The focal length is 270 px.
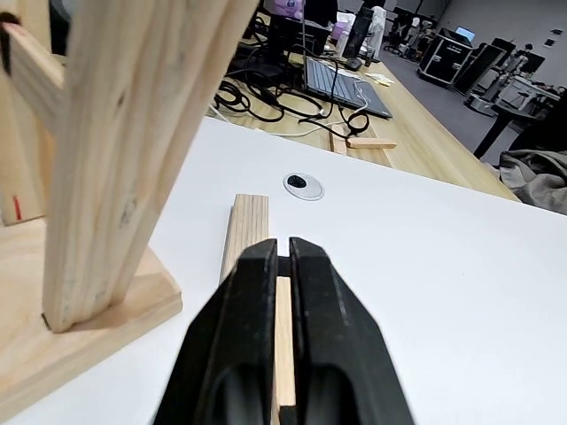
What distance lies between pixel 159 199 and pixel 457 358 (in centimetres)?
26.9

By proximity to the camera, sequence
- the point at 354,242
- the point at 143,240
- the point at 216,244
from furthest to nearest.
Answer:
the point at 354,242 > the point at 216,244 > the point at 143,240

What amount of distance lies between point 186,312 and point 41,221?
0.122 m

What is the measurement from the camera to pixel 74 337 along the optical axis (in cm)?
14.7

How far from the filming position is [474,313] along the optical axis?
27.9cm

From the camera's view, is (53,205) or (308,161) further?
(308,161)

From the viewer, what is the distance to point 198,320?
0.067m

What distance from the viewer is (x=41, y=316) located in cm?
14.9

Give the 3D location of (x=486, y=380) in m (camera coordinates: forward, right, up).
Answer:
(0.226, 0.172, -0.128)

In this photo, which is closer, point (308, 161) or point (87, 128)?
point (87, 128)

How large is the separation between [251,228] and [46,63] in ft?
0.563

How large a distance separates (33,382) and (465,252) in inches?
16.87

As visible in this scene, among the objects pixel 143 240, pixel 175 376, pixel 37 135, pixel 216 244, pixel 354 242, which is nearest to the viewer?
pixel 175 376

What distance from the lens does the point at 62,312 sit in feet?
0.449

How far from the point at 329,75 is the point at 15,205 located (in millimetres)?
841

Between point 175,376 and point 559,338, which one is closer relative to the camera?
point 175,376

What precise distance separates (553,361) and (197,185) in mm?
408

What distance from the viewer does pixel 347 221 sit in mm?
333

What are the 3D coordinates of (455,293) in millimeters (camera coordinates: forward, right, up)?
(293, 188, -71)

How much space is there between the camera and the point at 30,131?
15.7 centimetres

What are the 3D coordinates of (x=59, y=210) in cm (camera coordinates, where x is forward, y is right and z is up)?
(10.4, -8.6, 0.7)

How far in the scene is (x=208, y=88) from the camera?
92mm

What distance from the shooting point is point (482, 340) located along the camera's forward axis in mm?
257
